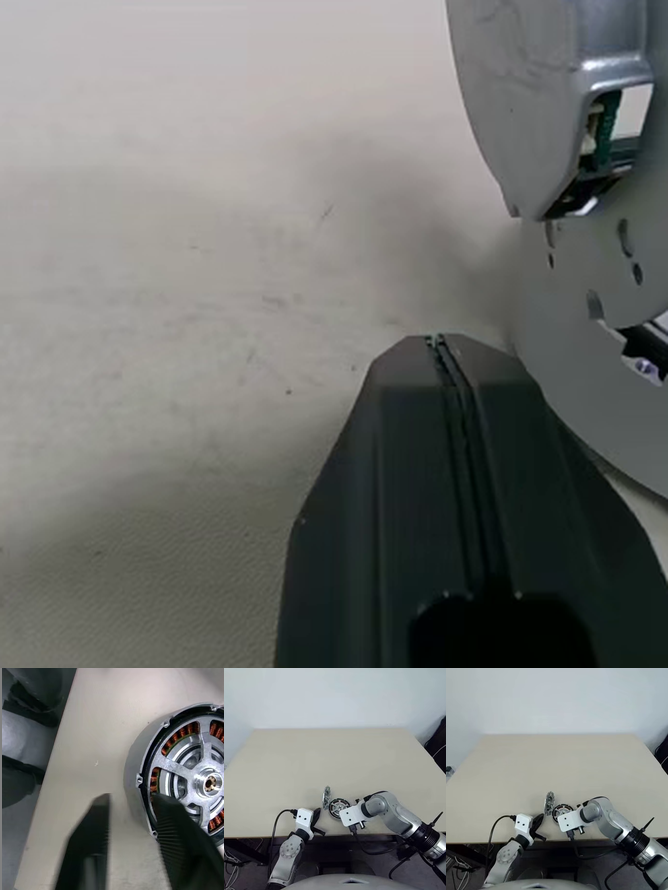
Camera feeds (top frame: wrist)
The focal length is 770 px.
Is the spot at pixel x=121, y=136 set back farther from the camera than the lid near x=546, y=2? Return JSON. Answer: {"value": true}
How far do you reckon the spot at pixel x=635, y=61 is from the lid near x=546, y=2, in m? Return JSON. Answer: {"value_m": 0.013}
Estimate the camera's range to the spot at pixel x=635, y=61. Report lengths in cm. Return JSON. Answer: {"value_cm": 8.9}
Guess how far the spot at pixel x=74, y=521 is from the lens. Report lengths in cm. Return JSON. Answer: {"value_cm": 11.7}
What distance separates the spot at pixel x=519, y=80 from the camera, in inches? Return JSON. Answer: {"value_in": 3.9}
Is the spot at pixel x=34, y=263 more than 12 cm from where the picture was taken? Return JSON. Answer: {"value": true}
